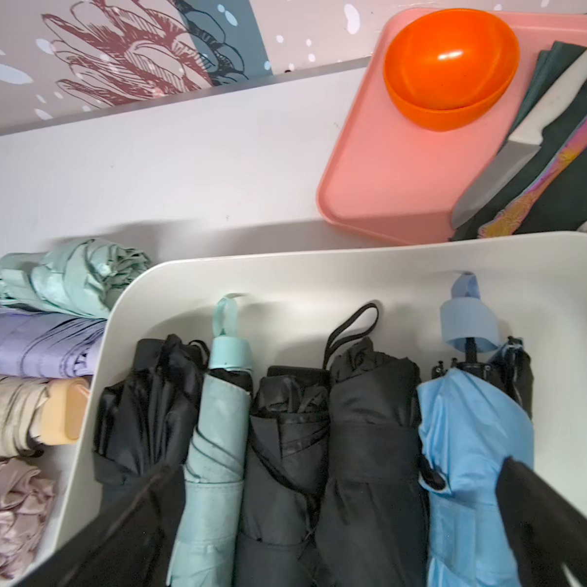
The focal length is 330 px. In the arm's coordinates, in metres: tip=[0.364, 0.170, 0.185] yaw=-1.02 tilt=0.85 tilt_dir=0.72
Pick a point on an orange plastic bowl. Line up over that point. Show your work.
Orange plastic bowl: at (450, 59)
Spot straight below the gripper: (373, 452)
Error right in the picture ≈ 0.081 m
Error up in the picture ≈ 0.316 m
Picture right, in the arm's axes = (cos(yaw), sin(yaw)) = (cos(-1.02), sin(-1.02)) = (0.523, -0.852)
Picture up, in the arm's axes = (-sin(yaw), cos(yaw)) = (0.852, 0.523)
Move = error right * picture right + error up * picture up = 0.081 * (0.523, -0.852) + 0.316 * (0.852, 0.523) = (0.312, 0.096) m
Goal = tip + move = (0.364, 0.170) + (0.312, 0.096) = (0.676, 0.266) m
Length of the move = sqrt(0.312^2 + 0.096^2) = 0.326 m
Lined up before the move (within 0.02 m)? 0.326 >= 0.02, so no
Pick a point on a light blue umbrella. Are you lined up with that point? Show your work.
Light blue umbrella: at (203, 551)
Spot straight below the gripper: (373, 452)
Error right in the picture ≈ -0.099 m
Error up in the picture ≈ -0.051 m
Picture right, in the arm's axes = (cos(yaw), sin(yaw)) = (cos(-1.02), sin(-1.02)) = (0.523, -0.852)
Picture up, in the arm's axes = (-sin(yaw), cos(yaw)) = (0.852, 0.523)
Move = error right * picture right + error up * picture up = -0.099 * (0.523, -0.852) + (-0.051) * (0.852, 0.523) = (-0.095, 0.058) m
Goal = tip + move = (0.364, 0.170) + (-0.095, 0.058) = (0.269, 0.228) m
Length of the move = sqrt((-0.095)^2 + 0.058^2) = 0.111 m
Lined up (within 0.02 m)? 0.111 >= 0.02, so no
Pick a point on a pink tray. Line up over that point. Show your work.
Pink tray: at (398, 174)
Spot straight below the gripper: (373, 452)
Error right in the picture ≈ 0.027 m
Error up in the picture ≈ 0.231 m
Picture right, in the arm's axes = (cos(yaw), sin(yaw)) = (cos(-1.02), sin(-1.02)) = (0.523, -0.852)
Picture up, in the arm's axes = (-sin(yaw), cos(yaw)) = (0.852, 0.523)
Move = error right * picture right + error up * picture up = 0.027 * (0.523, -0.852) + 0.231 * (0.852, 0.523) = (0.211, 0.098) m
Goal = tip + move = (0.364, 0.170) + (0.211, 0.098) = (0.575, 0.268) m
Length of the move = sqrt(0.211^2 + 0.098^2) = 0.233 m
Lined up before the move (within 0.02 m)? 0.233 >= 0.02, so no
